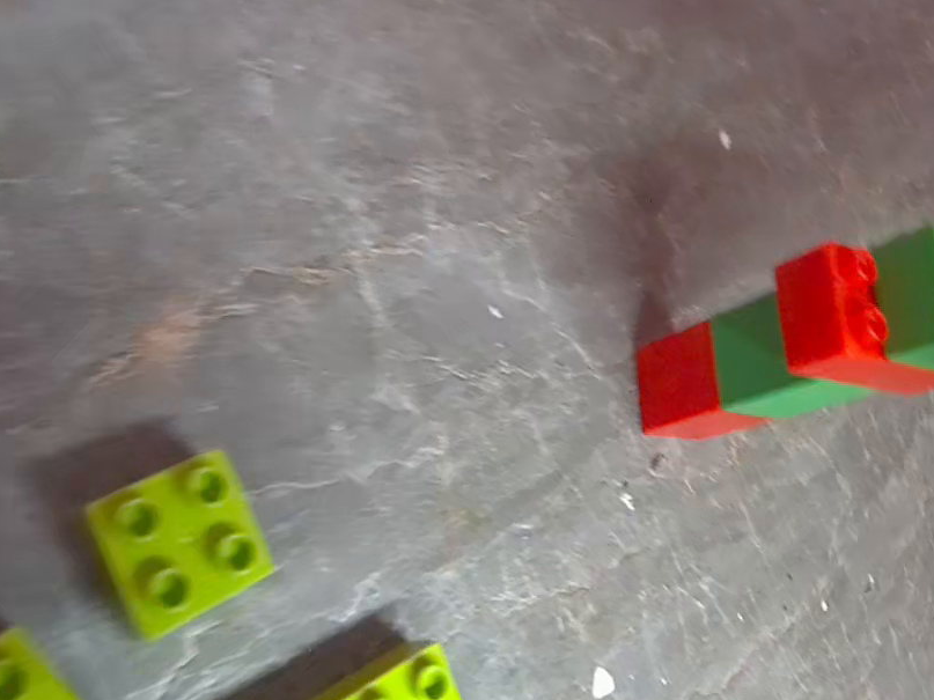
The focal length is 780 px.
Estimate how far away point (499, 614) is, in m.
0.24
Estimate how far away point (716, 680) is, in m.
0.29
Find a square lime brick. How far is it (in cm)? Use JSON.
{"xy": [176, 529], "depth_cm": 17.9}
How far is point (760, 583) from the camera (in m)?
0.31
